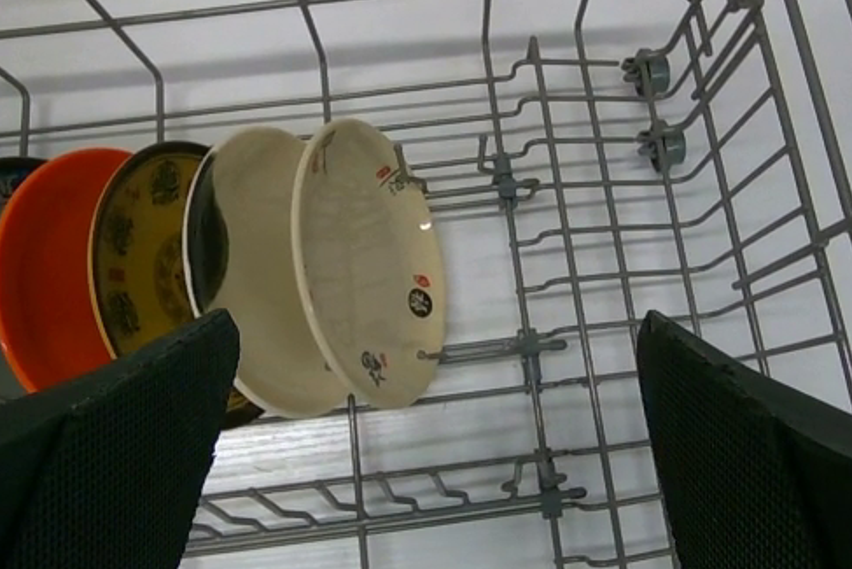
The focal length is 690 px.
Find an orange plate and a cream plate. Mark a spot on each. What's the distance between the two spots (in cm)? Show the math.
Orange plate: at (42, 312), depth ≈ 31.3 cm
Cream plate: at (237, 216), depth ≈ 34.1 cm
Gap in the image plane ≈ 9.3 cm
Depth gap = 34.1 - 31.3 = 2.8 cm
Distance = √(gap in the image plane² + depth gap²) = √(9.3² + 2.8²) = 9.7 cm
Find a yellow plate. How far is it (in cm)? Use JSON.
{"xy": [139, 295], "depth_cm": 32.5}
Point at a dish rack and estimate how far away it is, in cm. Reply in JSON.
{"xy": [644, 167], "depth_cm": 47.7}
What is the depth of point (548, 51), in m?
0.499
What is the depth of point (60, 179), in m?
0.328
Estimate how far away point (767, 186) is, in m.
0.482
